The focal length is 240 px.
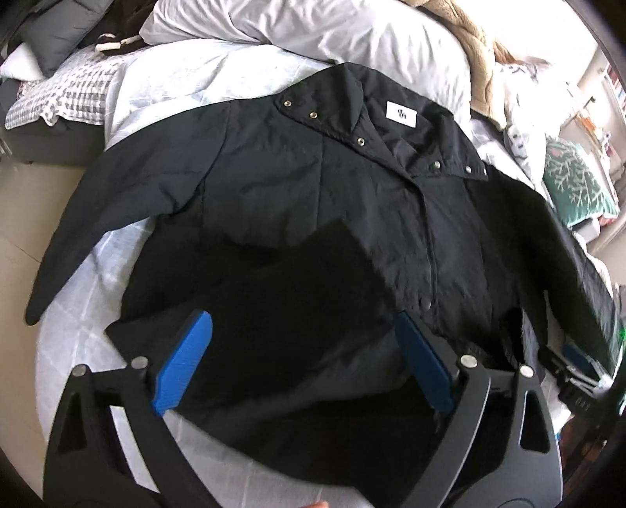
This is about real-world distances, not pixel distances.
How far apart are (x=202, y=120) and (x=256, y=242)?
0.171 metres

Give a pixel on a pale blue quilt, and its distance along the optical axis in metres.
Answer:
[168,90], 0.297 metres

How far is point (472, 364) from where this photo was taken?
6.3 centimetres

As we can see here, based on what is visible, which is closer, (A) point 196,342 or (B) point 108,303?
(A) point 196,342

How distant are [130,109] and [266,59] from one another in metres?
0.270

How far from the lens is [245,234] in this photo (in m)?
0.230

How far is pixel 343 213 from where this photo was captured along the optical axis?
0.258 meters

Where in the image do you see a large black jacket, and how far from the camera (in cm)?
(333, 203), 26.1 cm

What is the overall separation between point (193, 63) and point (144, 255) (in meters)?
0.357

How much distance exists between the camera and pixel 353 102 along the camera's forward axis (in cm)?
29.7

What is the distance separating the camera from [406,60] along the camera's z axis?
323mm

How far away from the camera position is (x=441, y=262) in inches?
10.07

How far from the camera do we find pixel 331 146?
11.41 inches

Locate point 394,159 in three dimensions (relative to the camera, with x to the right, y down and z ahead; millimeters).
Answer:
(125, -124, 298)

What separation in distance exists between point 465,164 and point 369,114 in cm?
18.9

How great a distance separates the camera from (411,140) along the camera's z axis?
0.325m

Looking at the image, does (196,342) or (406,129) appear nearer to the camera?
(196,342)

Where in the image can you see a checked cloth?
(66, 90)

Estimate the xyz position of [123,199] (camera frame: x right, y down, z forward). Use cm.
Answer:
(-16.8, -4.7, 17.5)

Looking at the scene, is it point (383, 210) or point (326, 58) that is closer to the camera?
point (383, 210)
